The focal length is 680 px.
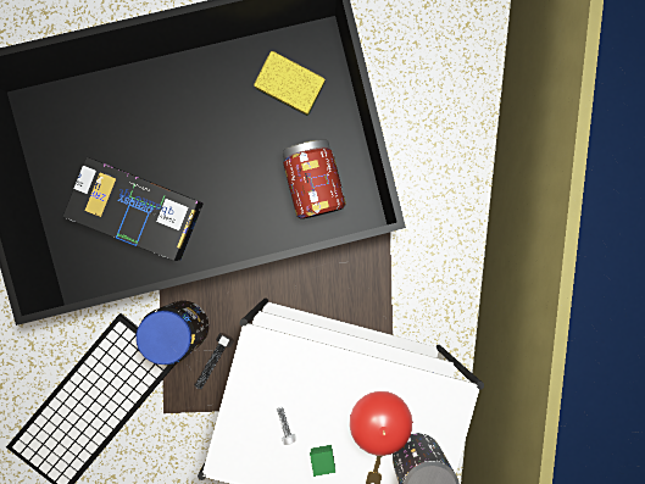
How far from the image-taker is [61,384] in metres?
1.18

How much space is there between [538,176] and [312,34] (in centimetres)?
46.5

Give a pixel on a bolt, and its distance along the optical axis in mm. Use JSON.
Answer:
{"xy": [213, 359], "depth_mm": 1178}

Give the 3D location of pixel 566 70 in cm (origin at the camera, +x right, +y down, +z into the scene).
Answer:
(39.4, -27.7, 107.7)

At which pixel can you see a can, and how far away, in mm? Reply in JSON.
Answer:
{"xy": [426, 477], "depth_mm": 749}

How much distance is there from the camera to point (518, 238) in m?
1.25

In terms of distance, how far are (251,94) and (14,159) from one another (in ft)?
1.33

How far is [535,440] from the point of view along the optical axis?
3.398ft

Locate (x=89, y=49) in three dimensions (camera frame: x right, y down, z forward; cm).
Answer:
(-36.1, -29.9, 108.5)

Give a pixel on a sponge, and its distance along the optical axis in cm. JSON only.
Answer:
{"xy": [289, 83], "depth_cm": 116.7}

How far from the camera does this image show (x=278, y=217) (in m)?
1.20

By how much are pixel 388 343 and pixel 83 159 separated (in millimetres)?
617

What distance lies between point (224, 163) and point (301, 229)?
176mm

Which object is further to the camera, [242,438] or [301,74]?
[301,74]

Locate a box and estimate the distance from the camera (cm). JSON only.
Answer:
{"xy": [133, 210], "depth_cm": 114.2}

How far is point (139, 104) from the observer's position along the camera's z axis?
1.20 metres

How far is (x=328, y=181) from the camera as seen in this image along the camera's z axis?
1115 mm

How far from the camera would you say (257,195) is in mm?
1195

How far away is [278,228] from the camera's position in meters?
1.20
